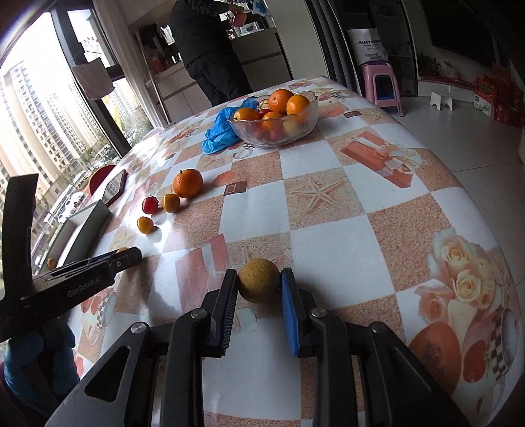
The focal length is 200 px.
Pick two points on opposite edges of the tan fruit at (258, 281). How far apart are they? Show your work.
Physical size ≈ 2.6 cm
Endpoints: (258, 303), (259, 258)
Apparent size = √((259 − 258)² + (303 − 258)²) = 45 px
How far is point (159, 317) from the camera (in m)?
0.138
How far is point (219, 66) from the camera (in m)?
0.889
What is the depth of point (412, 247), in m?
0.106
